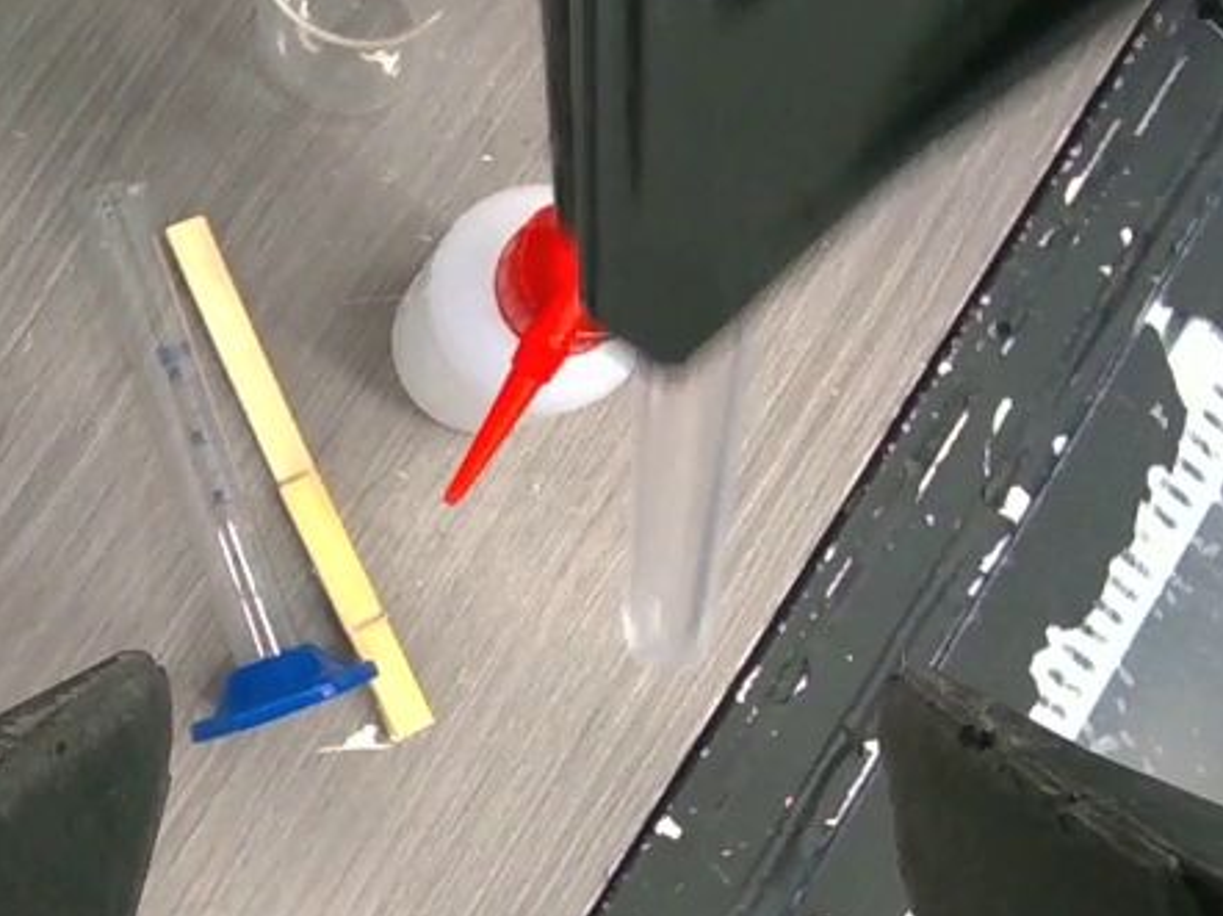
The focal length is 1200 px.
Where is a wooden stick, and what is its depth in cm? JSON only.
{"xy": [408, 715], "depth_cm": 38.0}
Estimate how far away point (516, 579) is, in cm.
40.5
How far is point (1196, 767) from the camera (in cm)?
46.7
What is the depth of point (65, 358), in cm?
37.0
